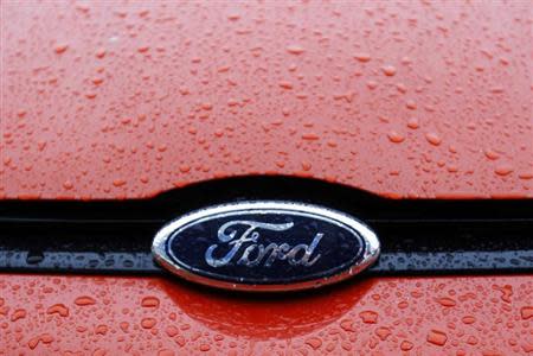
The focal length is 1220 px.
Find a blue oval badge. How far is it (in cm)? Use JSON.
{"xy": [265, 247], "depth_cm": 77.2}
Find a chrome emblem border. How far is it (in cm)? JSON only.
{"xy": [258, 210], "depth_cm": 77.4}
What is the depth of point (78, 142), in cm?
80.0
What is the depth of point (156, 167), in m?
0.786
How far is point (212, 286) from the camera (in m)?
0.771
